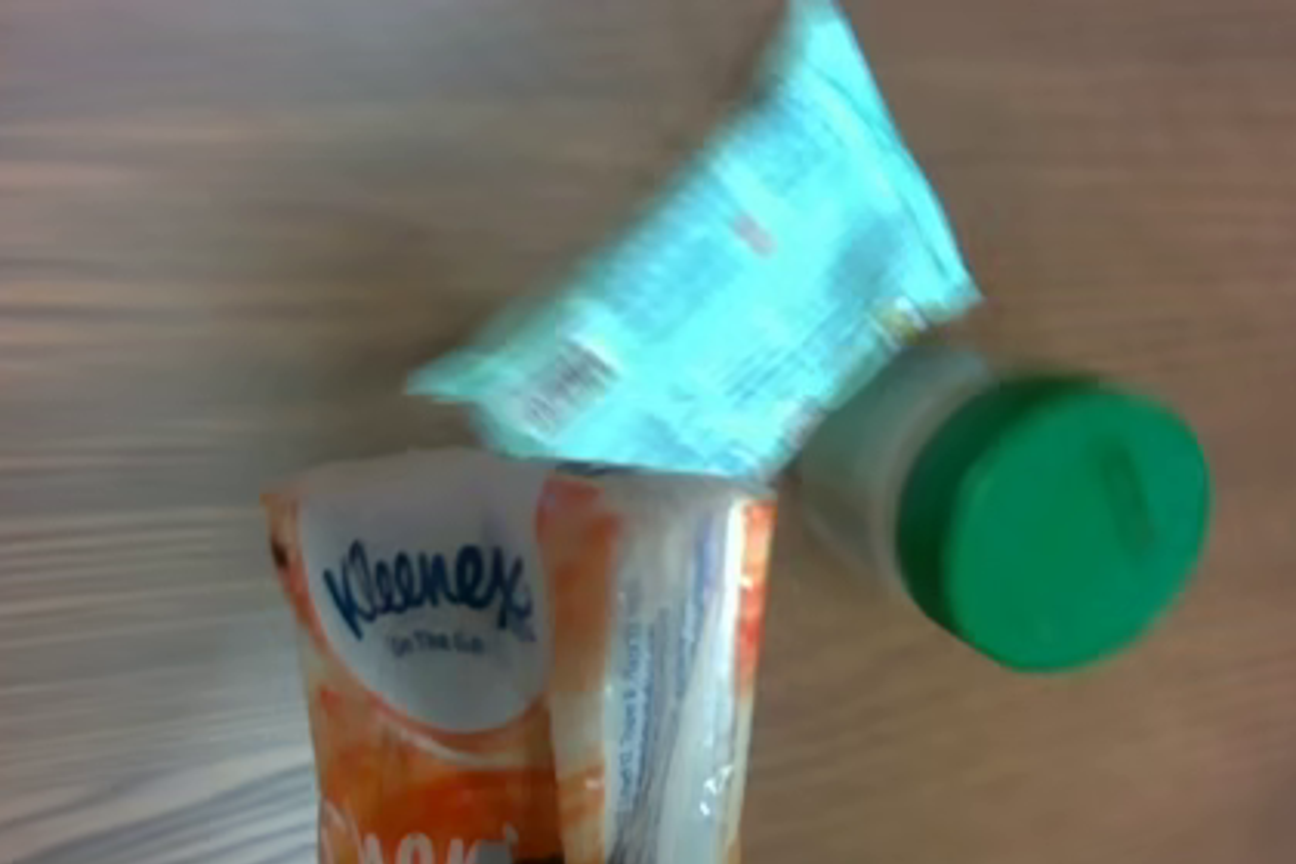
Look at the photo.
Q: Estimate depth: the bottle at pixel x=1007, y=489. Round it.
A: It's 20 centimeters away.
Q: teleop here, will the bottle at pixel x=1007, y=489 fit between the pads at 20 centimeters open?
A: yes
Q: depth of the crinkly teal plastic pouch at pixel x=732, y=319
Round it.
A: 24 centimeters or so.
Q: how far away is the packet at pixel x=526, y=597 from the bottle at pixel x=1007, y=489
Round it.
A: It's about 15 centimeters.
